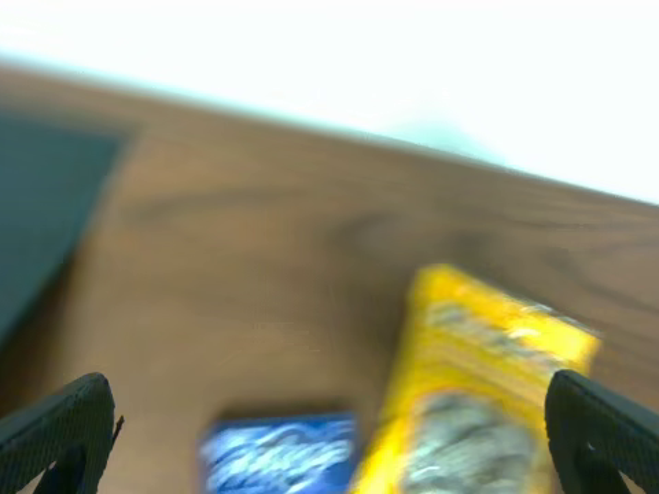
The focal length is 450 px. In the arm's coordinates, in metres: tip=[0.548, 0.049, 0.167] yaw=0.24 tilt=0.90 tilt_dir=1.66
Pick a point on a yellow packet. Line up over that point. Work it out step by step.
Yellow packet: pixel (459, 443)
Spot straight below the gripper: (267, 441)
Error right in the picture: about 0.103 m
Error up in the picture: about 0.000 m
Picture right, in the arm's axes = (cos(yaw), sin(yaw)) = (cos(0.24), sin(0.24)) = (0.971, 0.238)
Picture up, in the arm's axes = (-sin(yaw), cos(yaw)) = (-0.238, 0.971)
Move = error right * picture right + error up * picture up = 0.103 * (0.971, 0.238) + 0.000 * (-0.238, 0.971) = (0.100, 0.025) m
Target = tip + move = (0.548, 0.049) + (0.100, 0.025) = (0.648, 0.074) m
Distance to move = sqrt(0.100^2 + 0.025^2) = 0.103 m
Already lined up (within 0.02 m)? 0.103 >= 0.02, so no
